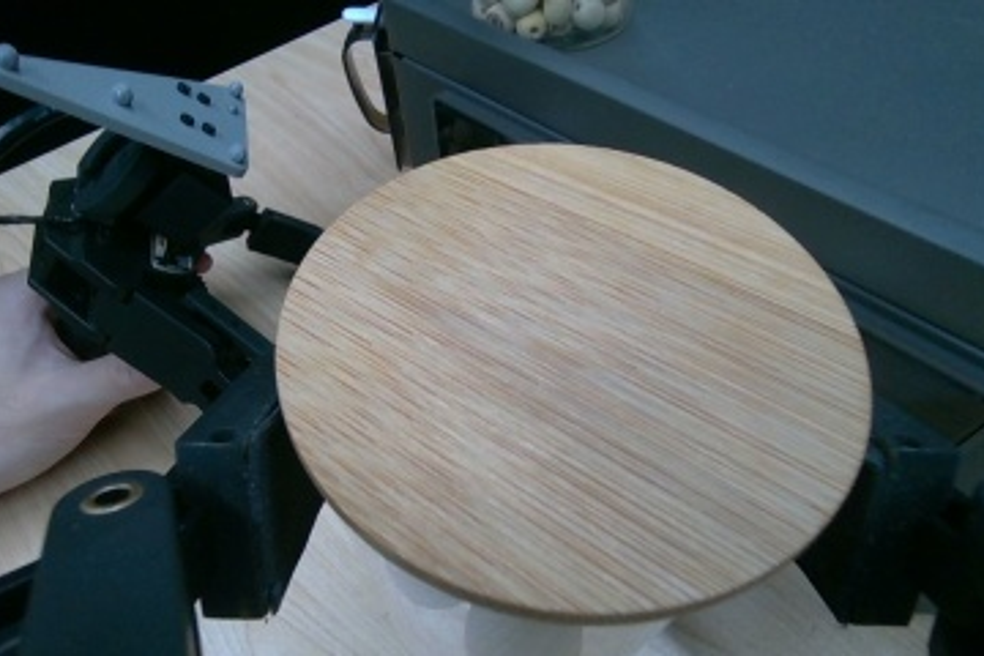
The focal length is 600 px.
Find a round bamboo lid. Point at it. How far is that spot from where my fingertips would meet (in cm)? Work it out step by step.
Where the fingertips would meet: at (526, 373), depth: about 11.2 cm
Round bamboo lid: at (572, 364), depth: about 6.6 cm
Ahead = object depth - fingertip depth = 6.6 - 11.2 = -4.6 cm
Right of the fingertips: about 0.1 cm
Down from the fingertips: about -0.4 cm
Straight-line distance = sqrt(ahead^2 + right^2 + down^2) = sqrt((-4.6)^2 + 0.1^2 + (-0.4)^2) = 4.6 cm
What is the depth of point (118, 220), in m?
0.203
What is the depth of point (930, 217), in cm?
12.7
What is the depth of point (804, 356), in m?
0.067
